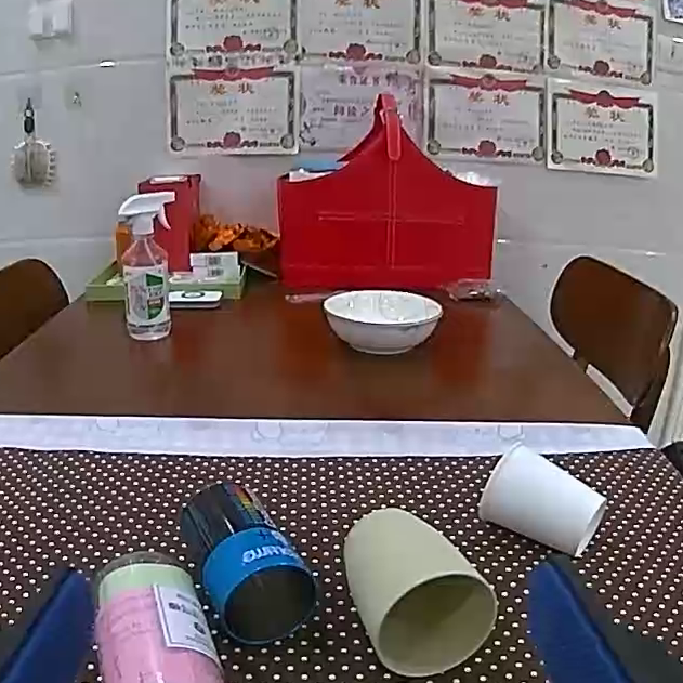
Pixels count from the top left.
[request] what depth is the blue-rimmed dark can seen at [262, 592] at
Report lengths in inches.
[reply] I'd estimate 16.2 in.
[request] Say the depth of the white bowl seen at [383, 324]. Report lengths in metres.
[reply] Estimated at 0.869 m.
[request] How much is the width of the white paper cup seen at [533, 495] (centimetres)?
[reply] Close to 5.9 cm.
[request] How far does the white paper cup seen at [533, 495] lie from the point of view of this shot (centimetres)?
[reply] It's 49.1 cm away.
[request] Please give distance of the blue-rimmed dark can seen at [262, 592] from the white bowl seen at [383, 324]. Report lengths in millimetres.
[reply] Best guess: 524 mm.
